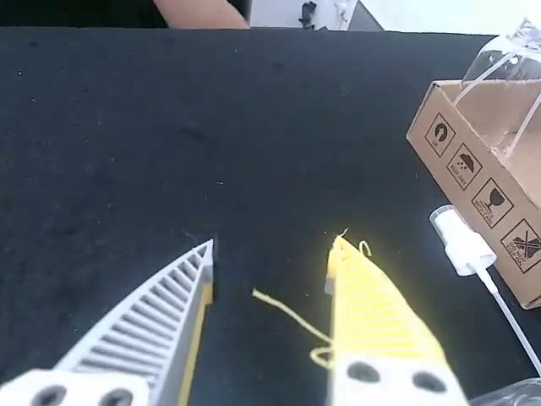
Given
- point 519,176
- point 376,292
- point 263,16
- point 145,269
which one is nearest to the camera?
point 376,292

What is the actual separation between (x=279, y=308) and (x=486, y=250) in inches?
5.26

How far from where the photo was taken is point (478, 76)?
285mm

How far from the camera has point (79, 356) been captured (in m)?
0.082

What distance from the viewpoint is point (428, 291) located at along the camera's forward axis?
23.4cm

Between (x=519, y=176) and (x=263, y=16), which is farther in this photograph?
(x=263, y=16)

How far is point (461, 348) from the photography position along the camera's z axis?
21.2 cm

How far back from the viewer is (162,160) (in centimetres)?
28.2

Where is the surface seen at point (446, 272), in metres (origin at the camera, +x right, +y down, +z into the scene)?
(0.118, 0.046, 0.244)

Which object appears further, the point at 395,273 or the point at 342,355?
the point at 395,273

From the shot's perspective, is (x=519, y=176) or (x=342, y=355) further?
(x=519, y=176)

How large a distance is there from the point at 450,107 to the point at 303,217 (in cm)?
13.6

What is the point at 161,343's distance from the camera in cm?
8.8

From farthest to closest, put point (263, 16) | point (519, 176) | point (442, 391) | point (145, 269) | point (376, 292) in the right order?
1. point (263, 16)
2. point (519, 176)
3. point (145, 269)
4. point (376, 292)
5. point (442, 391)

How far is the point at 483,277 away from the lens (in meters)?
0.235

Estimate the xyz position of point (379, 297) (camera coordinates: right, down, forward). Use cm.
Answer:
(3.3, 2.7, 10.8)

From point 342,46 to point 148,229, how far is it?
312mm

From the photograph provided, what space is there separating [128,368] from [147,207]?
17.9 centimetres

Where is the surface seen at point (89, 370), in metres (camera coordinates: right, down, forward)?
(-0.035, 0.035, 0.079)

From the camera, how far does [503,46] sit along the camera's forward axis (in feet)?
0.841

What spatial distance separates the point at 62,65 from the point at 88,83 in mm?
37

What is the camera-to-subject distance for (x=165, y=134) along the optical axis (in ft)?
0.986

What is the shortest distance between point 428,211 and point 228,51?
250 mm
